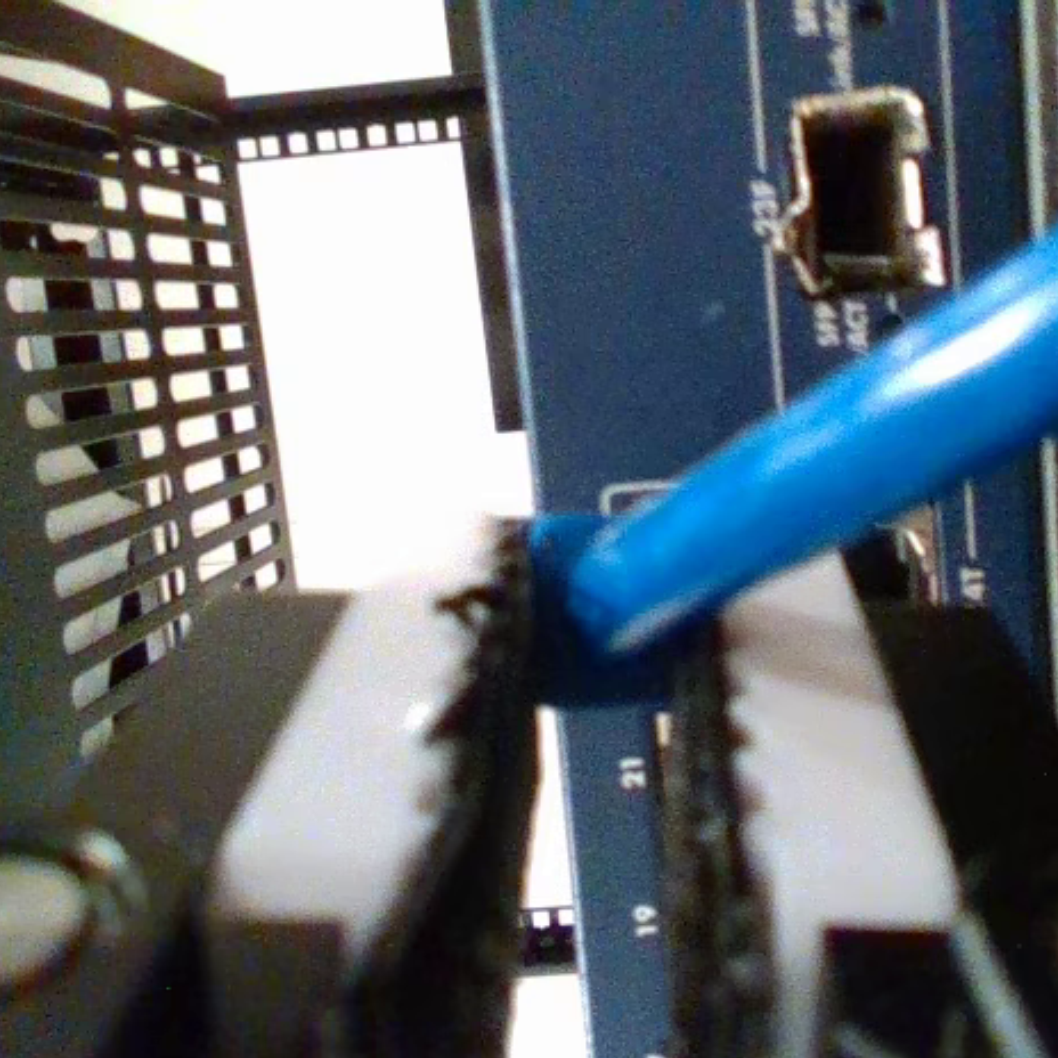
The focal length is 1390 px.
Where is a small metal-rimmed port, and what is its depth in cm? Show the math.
Pixel: (851, 229)
Opposite edges: (842, 93), (864, 288)
Apparent size = sqrt((864 - 842)**2 + (288 - 93)**2) = 196 px
Actual size ~ 1.6 cm
Depth = focal length * actual size / apparent size = 1390 * 1.6 / 196 = 11.3 cm
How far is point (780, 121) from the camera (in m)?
0.115
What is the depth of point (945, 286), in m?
0.116
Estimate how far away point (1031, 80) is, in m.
0.112
